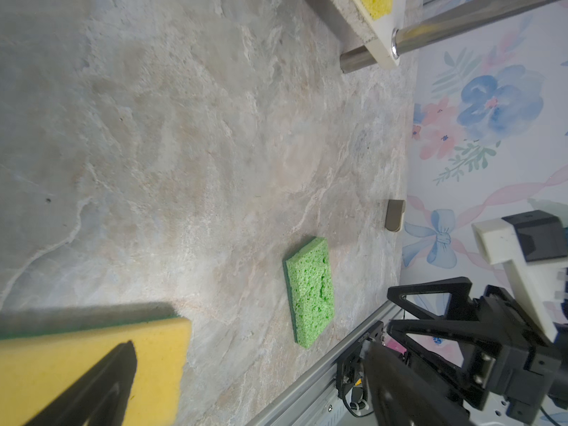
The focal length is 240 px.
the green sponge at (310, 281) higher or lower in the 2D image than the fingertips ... higher
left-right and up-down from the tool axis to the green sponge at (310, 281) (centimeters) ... 7.8 to the right, 10.8 down
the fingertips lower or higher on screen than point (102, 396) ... higher
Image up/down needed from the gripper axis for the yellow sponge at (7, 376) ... down
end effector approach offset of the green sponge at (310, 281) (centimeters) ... 16.7
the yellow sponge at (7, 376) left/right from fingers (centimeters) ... 11.2 to the left
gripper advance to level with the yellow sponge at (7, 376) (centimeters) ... 0.8
